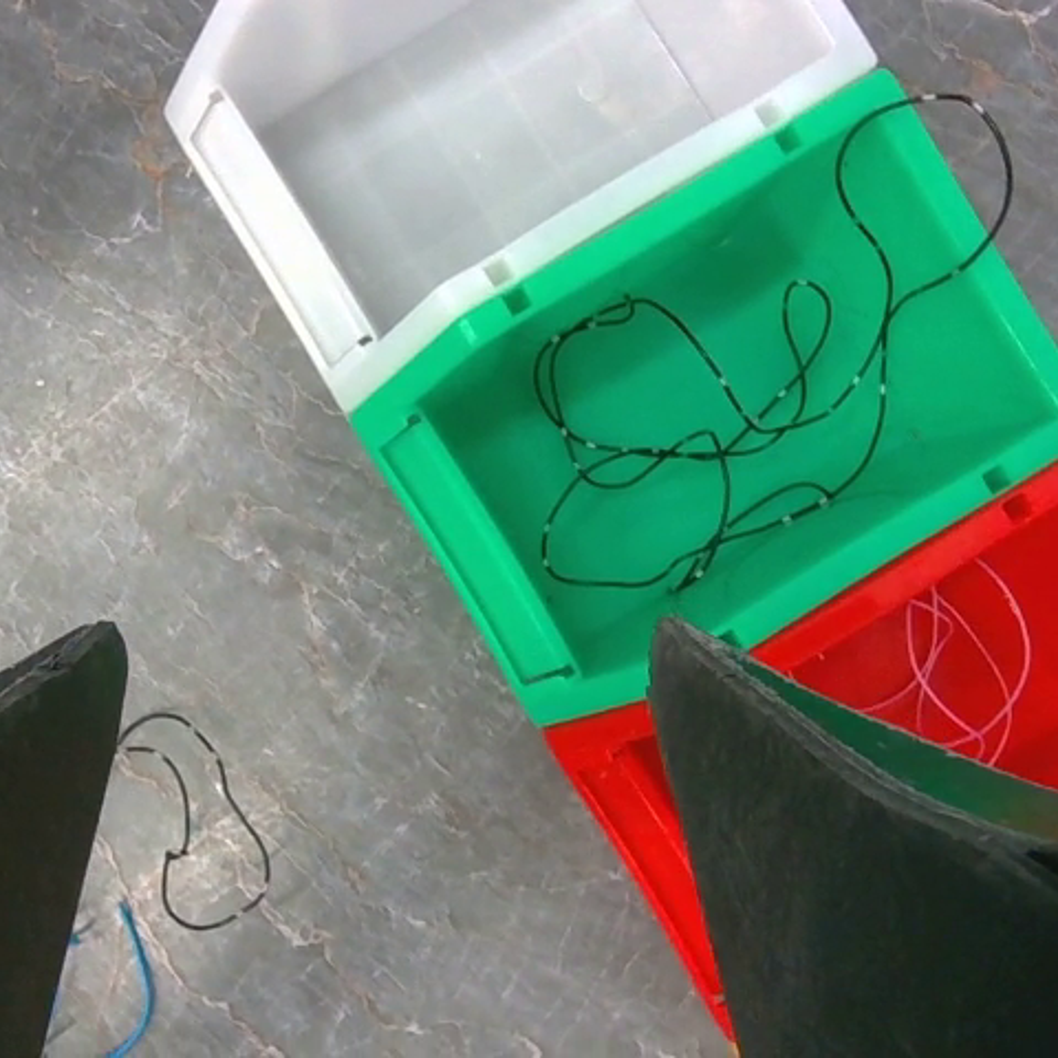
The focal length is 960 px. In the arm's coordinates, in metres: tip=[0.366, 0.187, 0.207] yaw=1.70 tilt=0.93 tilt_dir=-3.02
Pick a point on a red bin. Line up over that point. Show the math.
Red bin: pixel (609, 772)
Going straight down, the gripper lands at: (380, 605)
Gap right in the image ≈ 0.072 m
Gap up in the image ≈ -0.051 m
Image right, in the arm's axes = (cos(yaw), sin(yaw)) = (cos(1.70), sin(1.70)) = (-0.129, 0.992)
Image up, in the arm's axes = (-sin(yaw), cos(yaw)) = (-0.992, -0.129)
Move = gap right × image right + gap up × image up = 0.072 × (-0.129, 0.992) + (-0.051) × (-0.992, -0.129) = (0.041, 0.078) m
Target = tip + move = (0.366, 0.187) + (0.041, 0.078) = (0.407, 0.265) m
Distance to move = √(0.041² + 0.078²) = 0.088 m
Already lined up (within 0.02 m)? 0.088 ≥ 0.02, so no
